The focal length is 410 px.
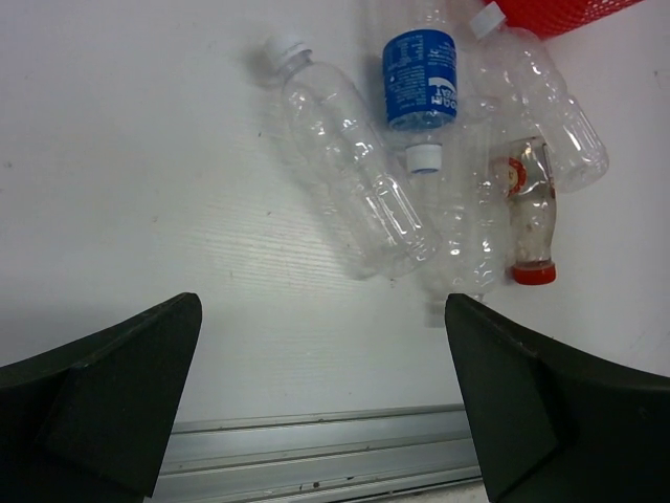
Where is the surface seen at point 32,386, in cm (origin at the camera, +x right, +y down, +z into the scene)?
(-5.3, 2.2, 7.0)

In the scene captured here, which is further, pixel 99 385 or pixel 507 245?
pixel 507 245

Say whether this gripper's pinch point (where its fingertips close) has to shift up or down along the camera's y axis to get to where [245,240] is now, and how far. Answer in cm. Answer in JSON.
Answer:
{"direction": "up", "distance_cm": 2.9}

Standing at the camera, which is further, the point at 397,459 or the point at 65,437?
the point at 397,459

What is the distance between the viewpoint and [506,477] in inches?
3.84

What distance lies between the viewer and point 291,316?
0.326 m

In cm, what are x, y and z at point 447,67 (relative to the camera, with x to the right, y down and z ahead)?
(9.1, -15.7, 33.6)

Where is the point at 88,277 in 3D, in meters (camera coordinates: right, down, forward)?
(-0.164, 0.013, 0.266)

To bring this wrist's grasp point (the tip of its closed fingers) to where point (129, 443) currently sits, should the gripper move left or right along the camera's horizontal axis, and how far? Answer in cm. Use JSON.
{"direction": "left", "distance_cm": 4.6}

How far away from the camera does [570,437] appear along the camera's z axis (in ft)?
0.231

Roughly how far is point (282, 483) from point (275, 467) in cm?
1.4

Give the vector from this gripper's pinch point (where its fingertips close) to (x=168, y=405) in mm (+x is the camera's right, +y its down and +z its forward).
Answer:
(-45, 28, -27)

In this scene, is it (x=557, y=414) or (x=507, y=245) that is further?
(x=507, y=245)

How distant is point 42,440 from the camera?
0.234ft

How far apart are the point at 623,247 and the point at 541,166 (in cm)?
23.1

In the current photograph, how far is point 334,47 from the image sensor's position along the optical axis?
35.6 centimetres

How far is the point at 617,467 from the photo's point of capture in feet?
0.203

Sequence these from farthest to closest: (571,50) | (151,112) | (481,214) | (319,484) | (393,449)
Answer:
(571,50) > (481,214) > (393,449) > (319,484) > (151,112)

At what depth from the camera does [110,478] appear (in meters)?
0.092

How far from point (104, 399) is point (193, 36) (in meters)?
0.296

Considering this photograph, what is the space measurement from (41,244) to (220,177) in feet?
0.404

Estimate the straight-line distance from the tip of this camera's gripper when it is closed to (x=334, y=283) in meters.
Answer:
0.194

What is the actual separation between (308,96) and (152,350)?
0.917 ft

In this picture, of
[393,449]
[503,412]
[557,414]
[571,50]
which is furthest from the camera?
[571,50]

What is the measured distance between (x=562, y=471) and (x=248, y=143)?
29.7cm

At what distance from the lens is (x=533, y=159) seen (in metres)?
0.388

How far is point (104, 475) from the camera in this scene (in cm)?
9.0
